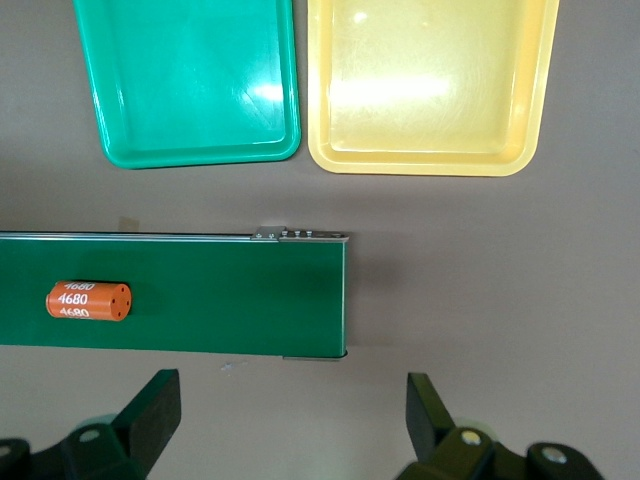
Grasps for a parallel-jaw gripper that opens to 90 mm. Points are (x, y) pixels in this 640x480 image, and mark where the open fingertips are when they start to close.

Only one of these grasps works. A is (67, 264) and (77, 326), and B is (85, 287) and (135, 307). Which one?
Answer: A

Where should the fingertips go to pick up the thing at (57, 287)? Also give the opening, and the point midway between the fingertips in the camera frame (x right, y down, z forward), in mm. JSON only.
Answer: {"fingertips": [[83, 264], [98, 325]], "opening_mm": 82, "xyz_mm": [-290, 68, 480]}

